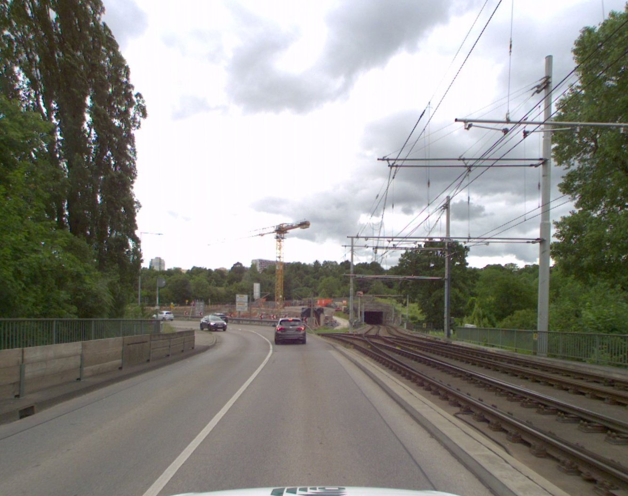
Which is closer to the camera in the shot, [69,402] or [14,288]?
[69,402]

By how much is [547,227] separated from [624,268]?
1712 centimetres

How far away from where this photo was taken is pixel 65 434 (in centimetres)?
565

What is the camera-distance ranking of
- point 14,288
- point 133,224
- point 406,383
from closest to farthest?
point 406,383, point 14,288, point 133,224

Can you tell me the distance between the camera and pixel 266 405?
7.63 meters

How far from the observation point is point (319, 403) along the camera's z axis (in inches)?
303

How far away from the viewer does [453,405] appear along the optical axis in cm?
792

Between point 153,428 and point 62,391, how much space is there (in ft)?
10.1

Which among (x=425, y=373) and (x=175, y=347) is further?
(x=175, y=347)

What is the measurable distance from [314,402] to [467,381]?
16.5ft

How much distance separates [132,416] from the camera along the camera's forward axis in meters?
6.73

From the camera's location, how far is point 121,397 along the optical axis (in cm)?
832

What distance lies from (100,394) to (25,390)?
1.42 meters

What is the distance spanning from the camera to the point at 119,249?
25594 millimetres

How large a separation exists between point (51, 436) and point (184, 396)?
3054 mm

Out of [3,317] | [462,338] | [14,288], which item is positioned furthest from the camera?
[462,338]

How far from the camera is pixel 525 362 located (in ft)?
49.5

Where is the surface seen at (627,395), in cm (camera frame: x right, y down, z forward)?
(576, 271, 827)

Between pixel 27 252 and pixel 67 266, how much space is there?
4.94ft

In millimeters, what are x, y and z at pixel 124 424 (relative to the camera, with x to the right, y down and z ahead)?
(-2728, 2492, 6181)

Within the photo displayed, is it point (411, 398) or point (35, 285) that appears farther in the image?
point (35, 285)

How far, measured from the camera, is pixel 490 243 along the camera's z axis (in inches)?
808

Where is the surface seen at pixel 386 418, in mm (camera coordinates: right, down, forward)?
(1069, 2504, 6537)
